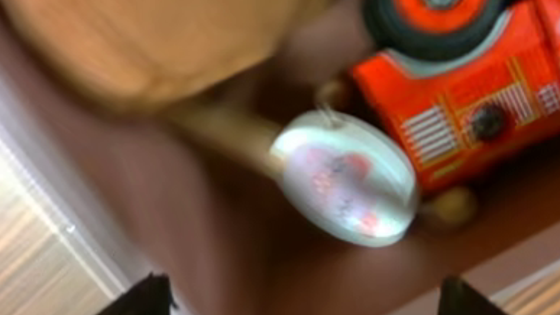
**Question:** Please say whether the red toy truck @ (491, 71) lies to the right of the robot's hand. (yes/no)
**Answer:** yes

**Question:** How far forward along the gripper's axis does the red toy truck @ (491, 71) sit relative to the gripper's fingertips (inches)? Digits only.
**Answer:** 2.0

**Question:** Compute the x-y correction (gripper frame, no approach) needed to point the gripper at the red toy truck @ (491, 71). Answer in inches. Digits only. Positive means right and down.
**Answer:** [2.0, -1.2]

